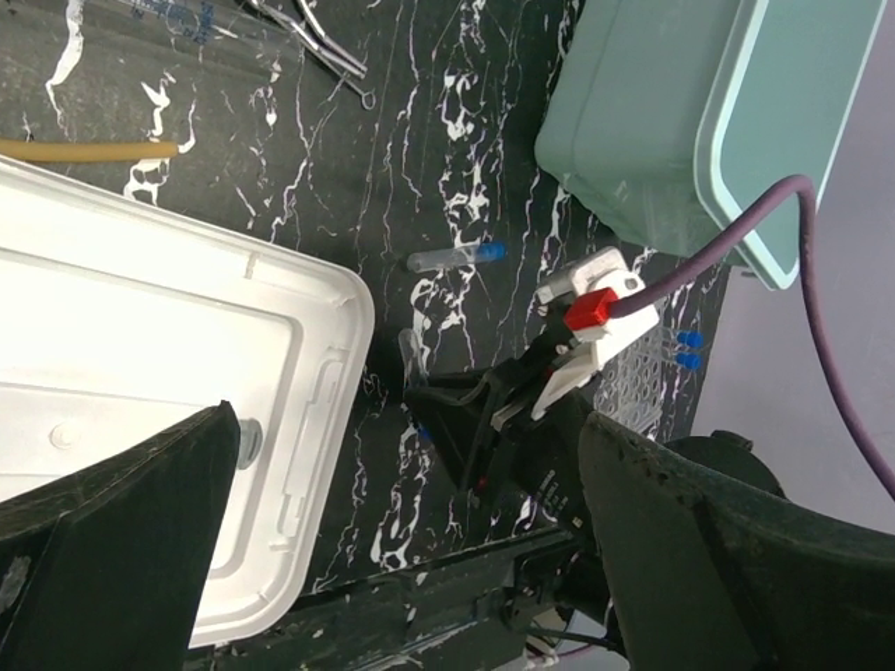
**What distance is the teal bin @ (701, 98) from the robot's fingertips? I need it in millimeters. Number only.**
299

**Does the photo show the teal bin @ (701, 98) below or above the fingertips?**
above

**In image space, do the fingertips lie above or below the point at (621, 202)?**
below

